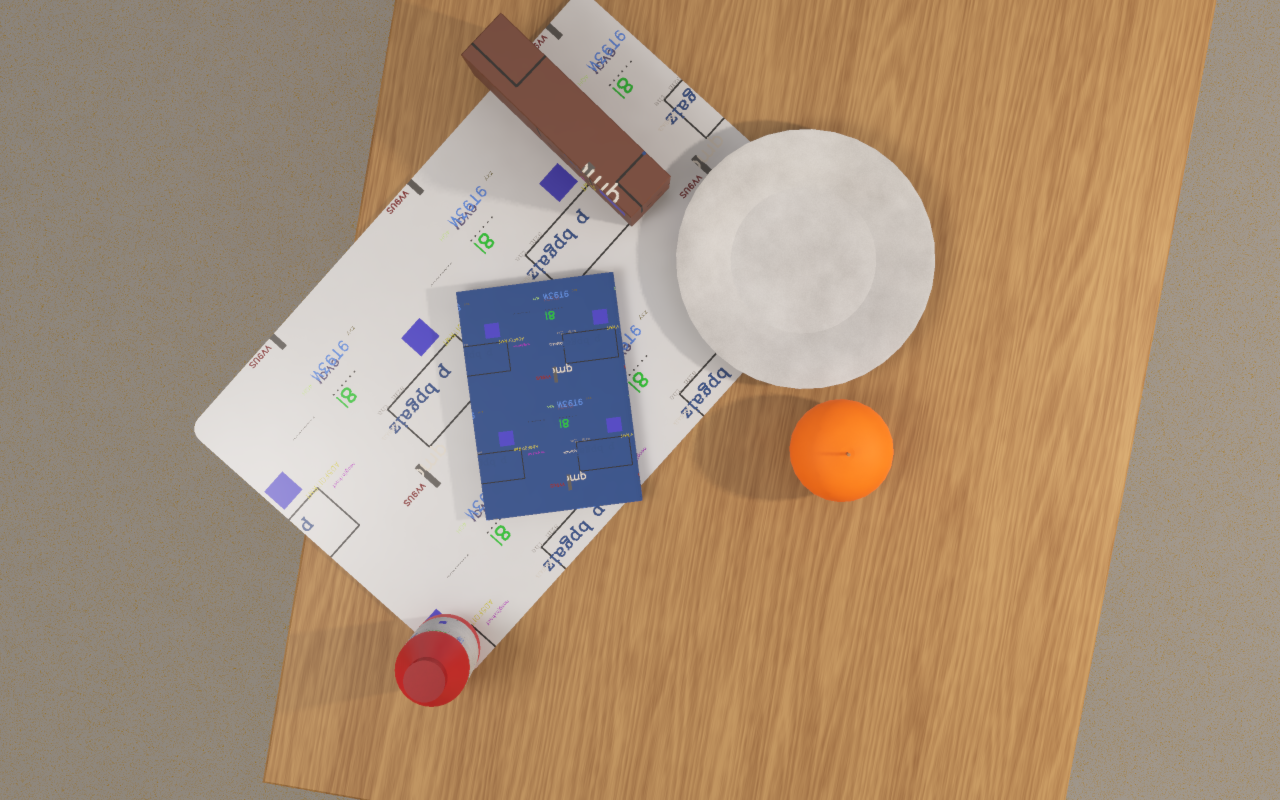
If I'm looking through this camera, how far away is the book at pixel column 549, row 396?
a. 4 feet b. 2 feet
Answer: a
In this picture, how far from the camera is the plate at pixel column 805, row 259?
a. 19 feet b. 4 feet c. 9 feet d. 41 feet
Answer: b
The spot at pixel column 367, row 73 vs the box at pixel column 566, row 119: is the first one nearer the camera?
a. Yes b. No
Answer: b
